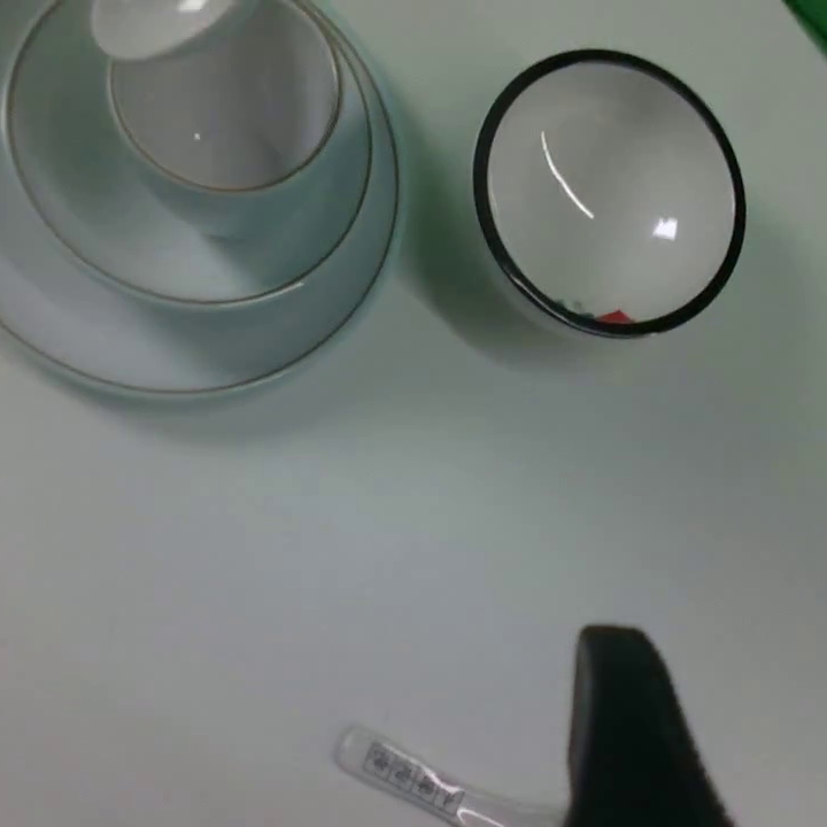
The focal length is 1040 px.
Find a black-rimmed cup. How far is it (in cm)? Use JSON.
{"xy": [609, 191], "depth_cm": 43.6}
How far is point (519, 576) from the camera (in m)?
0.43
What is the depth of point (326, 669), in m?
0.40
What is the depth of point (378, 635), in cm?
40.7
